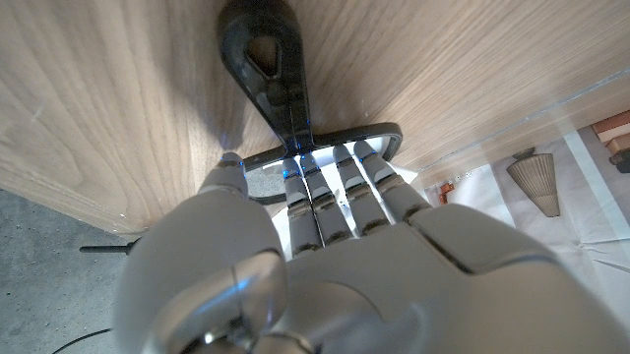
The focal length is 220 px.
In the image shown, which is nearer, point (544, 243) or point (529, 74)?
point (529, 74)

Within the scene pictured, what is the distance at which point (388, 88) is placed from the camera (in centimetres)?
13.6

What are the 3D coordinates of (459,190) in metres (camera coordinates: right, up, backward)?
(0.415, -0.018, -0.608)

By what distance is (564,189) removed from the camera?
431mm

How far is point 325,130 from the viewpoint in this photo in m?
0.158

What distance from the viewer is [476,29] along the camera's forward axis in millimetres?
108

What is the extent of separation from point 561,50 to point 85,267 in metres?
1.052

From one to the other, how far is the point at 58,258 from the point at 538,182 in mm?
1257

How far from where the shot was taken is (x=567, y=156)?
1.386 feet

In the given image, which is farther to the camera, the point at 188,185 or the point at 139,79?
the point at 188,185

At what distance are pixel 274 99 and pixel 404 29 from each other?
0.065 m

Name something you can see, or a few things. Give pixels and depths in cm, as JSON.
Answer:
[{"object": "black handle", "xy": [266, 67], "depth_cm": 8.9}]

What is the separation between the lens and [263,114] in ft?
0.358

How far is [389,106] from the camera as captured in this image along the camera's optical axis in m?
0.158

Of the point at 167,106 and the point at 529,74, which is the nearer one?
the point at 167,106

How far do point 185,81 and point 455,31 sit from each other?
5.04 inches

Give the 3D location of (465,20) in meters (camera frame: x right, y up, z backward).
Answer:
(0.072, 0.069, -0.101)

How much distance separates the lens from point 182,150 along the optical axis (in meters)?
0.147
